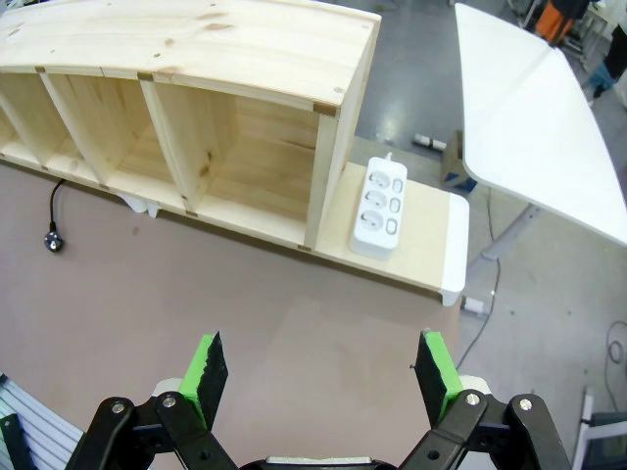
I'd like the distance from the camera to the spot at pixel (341, 320).
1) 114.2 cm
2) 54.8 cm
=> 2)
I'd like the distance from the camera to the spot at pixel (330, 30).
1) 35.0 cm
2) 74.0 cm
3) 156.6 cm
=> 1)
I'd like the distance from the camera to the spot at pixel (242, 395).
1) 194.2 cm
2) 47.9 cm
3) 96.5 cm
=> 2)
